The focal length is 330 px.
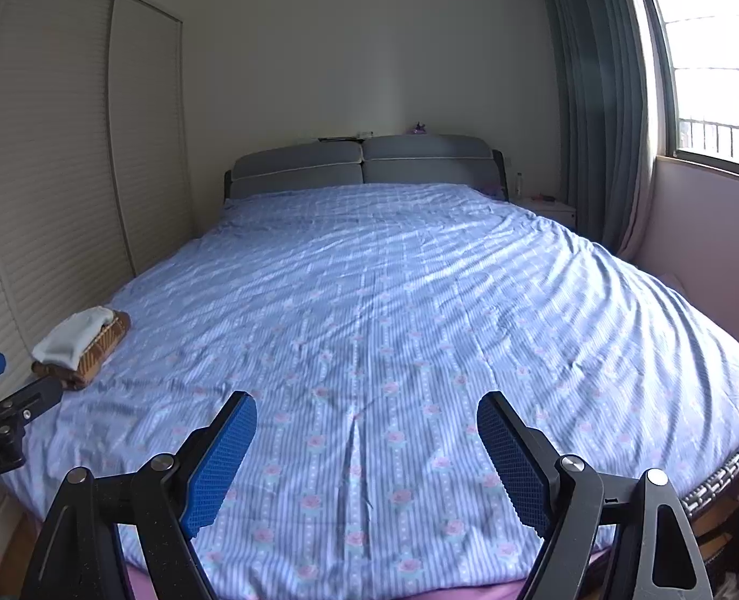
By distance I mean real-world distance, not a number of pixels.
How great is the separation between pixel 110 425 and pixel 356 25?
8.748ft

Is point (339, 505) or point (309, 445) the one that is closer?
point (339, 505)

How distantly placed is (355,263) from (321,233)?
39.6 centimetres

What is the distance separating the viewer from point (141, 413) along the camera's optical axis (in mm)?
418

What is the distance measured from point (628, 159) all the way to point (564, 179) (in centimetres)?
84.0

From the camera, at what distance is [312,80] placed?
2.008m

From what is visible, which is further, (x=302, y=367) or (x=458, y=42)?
(x=458, y=42)

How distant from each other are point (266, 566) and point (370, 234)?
1.027m

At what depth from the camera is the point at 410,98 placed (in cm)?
207.5

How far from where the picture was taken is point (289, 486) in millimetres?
338

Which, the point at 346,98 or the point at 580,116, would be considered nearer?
the point at 580,116

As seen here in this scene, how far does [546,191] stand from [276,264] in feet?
7.516

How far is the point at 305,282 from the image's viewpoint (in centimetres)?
78.1

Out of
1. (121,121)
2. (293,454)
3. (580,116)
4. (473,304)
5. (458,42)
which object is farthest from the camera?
(458,42)

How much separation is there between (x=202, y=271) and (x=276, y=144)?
163.0cm

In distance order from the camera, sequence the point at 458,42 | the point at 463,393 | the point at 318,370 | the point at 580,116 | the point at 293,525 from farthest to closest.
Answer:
the point at 458,42, the point at 580,116, the point at 318,370, the point at 463,393, the point at 293,525

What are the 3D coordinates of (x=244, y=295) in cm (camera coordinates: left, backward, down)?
(29.9, -75.9, -1.1)

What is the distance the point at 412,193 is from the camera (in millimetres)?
1684

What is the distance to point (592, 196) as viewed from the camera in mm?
1778

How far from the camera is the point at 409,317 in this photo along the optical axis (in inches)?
24.68

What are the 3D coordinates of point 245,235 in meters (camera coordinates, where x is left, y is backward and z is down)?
(0.543, -1.374, -0.283)

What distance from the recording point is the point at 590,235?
188.1 cm

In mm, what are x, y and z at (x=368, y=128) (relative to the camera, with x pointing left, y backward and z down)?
(8, -2167, -1231)
